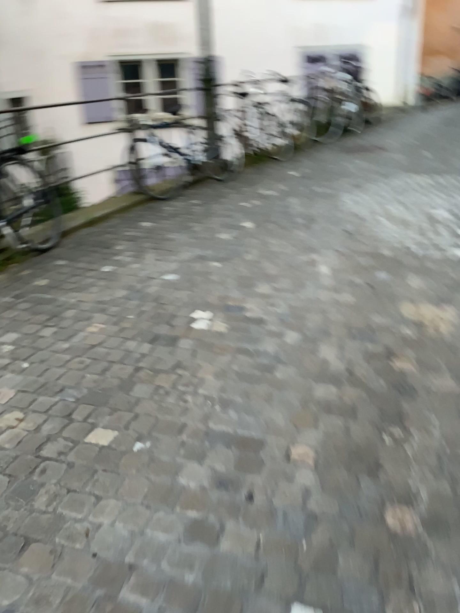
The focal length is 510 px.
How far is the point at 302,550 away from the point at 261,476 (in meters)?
0.30

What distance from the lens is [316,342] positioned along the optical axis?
2.42 meters

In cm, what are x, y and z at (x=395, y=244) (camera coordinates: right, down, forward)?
(116, -39, 358)

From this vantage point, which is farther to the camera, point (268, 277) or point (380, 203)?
point (380, 203)

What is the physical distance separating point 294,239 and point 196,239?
30.2 inches

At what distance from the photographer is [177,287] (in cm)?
312

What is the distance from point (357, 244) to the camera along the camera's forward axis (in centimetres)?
362

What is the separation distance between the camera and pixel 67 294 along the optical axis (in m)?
3.10

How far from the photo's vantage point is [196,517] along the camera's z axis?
1500mm

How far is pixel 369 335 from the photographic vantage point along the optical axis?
96.3 inches

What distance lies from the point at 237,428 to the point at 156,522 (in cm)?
49

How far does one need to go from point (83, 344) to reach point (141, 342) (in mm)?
281

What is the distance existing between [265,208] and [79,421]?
3182mm

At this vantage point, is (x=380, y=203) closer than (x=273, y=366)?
No

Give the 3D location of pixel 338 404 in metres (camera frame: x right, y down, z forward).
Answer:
(0.42, 0.40, 1.97)

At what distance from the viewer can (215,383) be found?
7.07 ft

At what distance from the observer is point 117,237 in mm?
4199

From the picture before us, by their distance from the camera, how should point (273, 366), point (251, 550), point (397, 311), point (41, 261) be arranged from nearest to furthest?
point (251, 550), point (273, 366), point (397, 311), point (41, 261)

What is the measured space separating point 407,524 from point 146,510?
76cm

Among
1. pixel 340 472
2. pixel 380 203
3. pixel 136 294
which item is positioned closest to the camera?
pixel 340 472

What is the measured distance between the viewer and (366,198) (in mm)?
4715

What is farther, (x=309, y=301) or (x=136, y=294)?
(x=136, y=294)

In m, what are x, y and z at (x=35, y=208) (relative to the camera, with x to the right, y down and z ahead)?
(-1.48, -0.70, 3.92)
